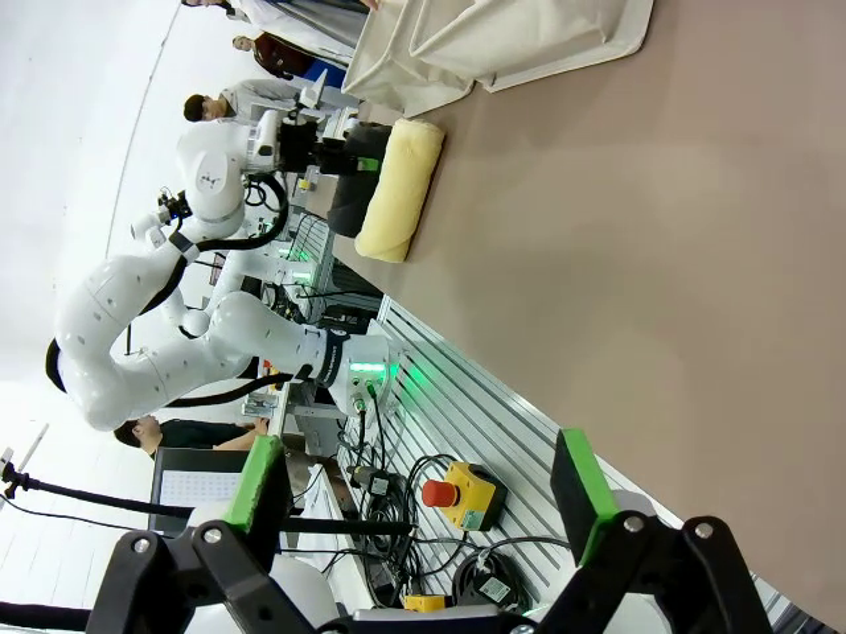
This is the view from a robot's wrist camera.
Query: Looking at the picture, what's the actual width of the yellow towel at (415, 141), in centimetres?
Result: 6.8 centimetres
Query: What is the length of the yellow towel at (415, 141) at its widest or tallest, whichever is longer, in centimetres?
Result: 20.6 centimetres
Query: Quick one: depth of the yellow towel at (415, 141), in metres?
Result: 0.641 metres
